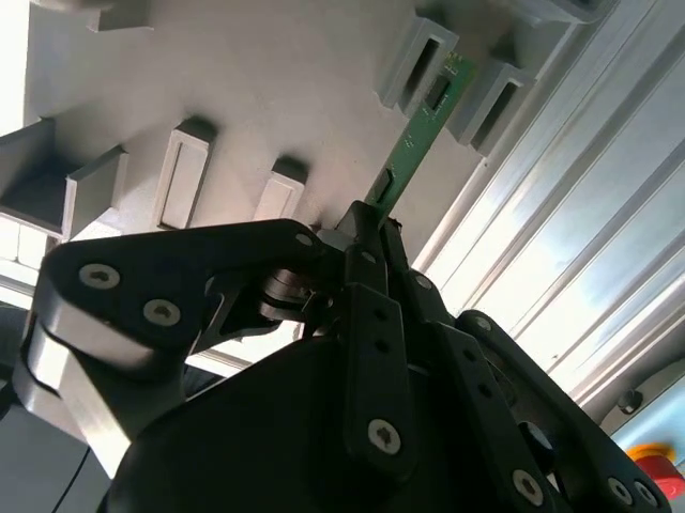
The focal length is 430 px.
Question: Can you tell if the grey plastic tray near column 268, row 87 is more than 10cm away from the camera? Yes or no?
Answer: yes

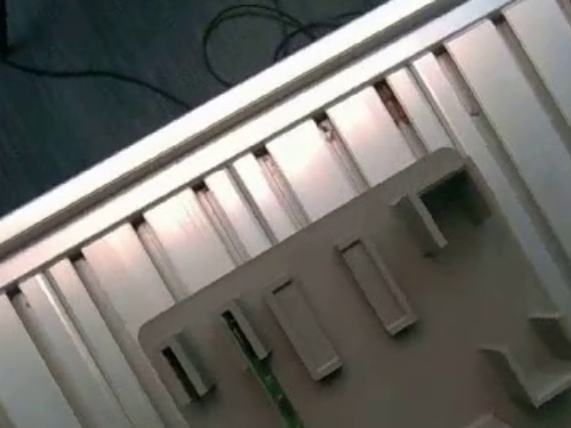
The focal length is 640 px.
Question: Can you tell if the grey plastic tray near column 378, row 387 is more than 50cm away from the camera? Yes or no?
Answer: no

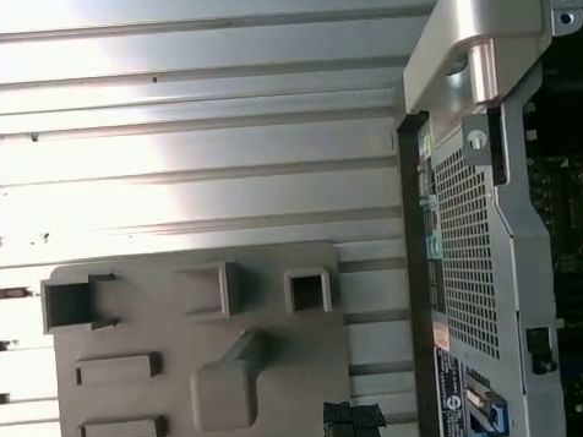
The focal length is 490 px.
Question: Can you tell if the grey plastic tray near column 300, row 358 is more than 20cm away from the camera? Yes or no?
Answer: yes

